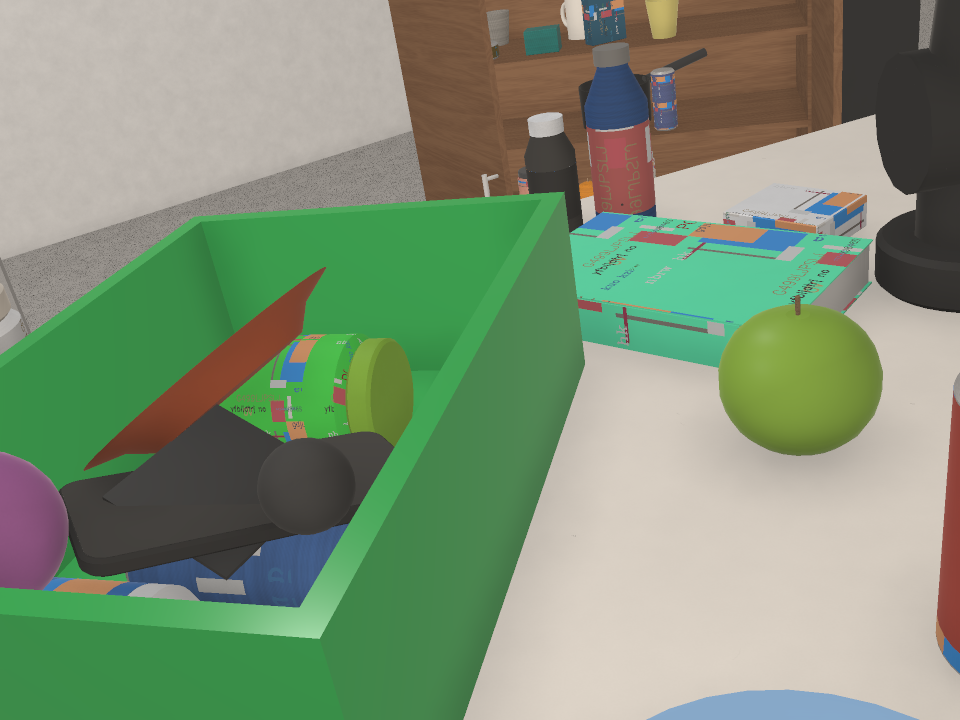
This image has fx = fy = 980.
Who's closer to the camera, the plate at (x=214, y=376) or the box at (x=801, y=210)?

Should be the plate.

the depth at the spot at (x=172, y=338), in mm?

It's roughly 630 mm from the lens.

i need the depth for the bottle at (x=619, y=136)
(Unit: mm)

That's 816 mm.

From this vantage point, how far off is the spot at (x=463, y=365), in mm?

About 415 mm from the camera.

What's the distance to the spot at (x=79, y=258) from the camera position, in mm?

Depth: 3484 mm.

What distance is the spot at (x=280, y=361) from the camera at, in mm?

The camera is 556 mm from the spot at (x=280, y=361).

